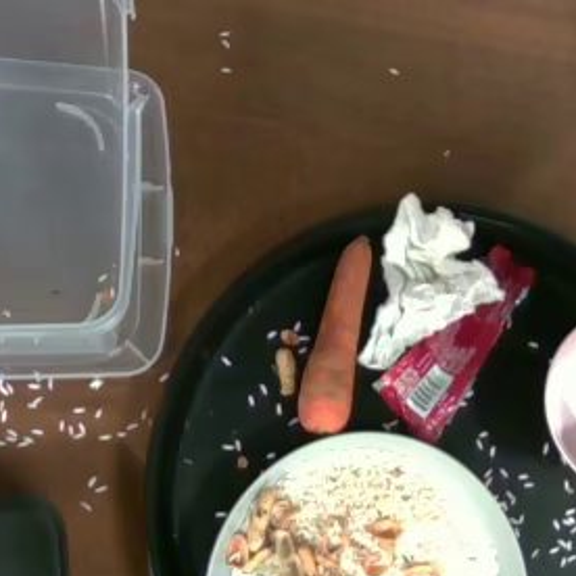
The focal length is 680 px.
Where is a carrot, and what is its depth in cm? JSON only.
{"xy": [328, 374], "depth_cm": 38.5}
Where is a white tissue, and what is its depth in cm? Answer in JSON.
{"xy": [441, 284], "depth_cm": 41.1}
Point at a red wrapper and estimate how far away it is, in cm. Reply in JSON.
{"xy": [422, 387], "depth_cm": 41.5}
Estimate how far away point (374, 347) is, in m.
0.413
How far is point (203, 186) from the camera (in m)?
0.423
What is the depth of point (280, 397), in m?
0.403
